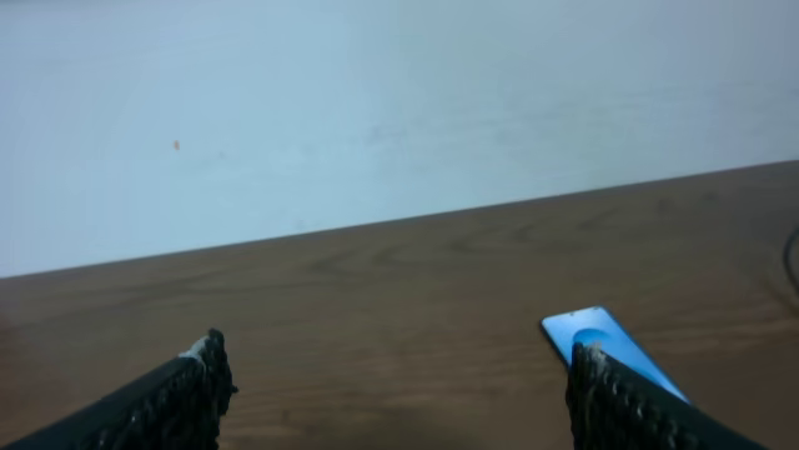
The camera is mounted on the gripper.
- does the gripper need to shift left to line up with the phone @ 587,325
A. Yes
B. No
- B. No
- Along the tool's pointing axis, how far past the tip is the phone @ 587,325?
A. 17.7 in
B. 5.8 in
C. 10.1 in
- C. 10.1 in
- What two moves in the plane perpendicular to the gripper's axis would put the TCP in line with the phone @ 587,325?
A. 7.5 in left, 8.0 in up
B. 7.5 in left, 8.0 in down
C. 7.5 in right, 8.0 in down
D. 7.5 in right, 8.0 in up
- C. 7.5 in right, 8.0 in down
